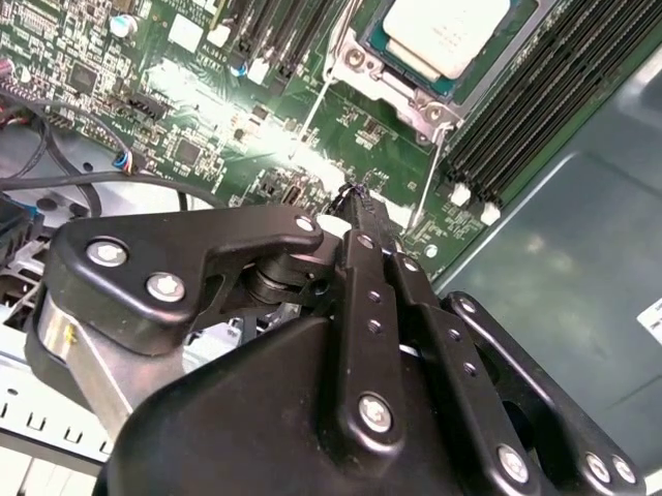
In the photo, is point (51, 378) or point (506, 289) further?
point (506, 289)

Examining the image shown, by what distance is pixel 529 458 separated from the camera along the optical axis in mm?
71

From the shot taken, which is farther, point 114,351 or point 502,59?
point 502,59

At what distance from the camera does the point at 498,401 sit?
0.082m

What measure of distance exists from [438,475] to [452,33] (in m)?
0.176

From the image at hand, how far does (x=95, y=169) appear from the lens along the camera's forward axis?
0.787 ft

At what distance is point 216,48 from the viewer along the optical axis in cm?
19.2

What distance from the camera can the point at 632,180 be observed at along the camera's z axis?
0.167 m

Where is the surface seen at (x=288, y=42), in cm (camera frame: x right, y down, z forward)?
(-1.9, -9.3, 18.7)

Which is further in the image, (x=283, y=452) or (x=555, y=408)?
(x=555, y=408)

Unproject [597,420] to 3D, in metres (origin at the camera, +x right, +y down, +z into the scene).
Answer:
(0.088, 0.058, 0.133)

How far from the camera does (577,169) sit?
0.198 metres

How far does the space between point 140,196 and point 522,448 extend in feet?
0.788

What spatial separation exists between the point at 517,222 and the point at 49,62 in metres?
0.251

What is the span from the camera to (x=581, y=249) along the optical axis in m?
0.173

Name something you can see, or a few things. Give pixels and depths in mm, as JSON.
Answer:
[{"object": "socket", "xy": [363, 65], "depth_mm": 190}, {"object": "cpu", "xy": [447, 32], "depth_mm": 179}]

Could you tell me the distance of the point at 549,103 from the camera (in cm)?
19.8

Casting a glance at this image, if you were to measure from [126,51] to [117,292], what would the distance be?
17.4 centimetres
